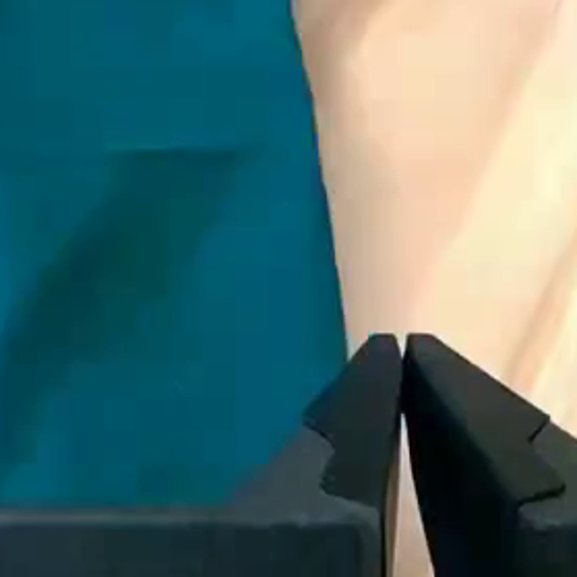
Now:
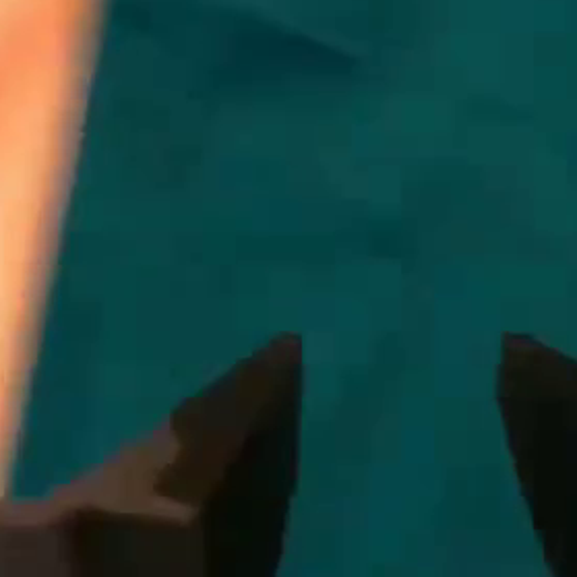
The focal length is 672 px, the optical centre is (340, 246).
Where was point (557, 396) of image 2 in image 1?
on the gripper
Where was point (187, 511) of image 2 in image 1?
on the gripper
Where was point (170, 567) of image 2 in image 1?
on the gripper
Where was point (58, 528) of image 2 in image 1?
on the gripper
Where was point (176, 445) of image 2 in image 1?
on the gripper
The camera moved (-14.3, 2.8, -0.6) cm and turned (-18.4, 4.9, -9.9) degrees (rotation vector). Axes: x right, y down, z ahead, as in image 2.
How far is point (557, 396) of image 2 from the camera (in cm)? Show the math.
In image 1: it moves with the camera, so can't triangulate
Estimated depth ~ 8.3 cm
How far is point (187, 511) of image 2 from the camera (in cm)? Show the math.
In image 1: it moves with the camera, so can't triangulate
Estimated depth ~ 5.5 cm
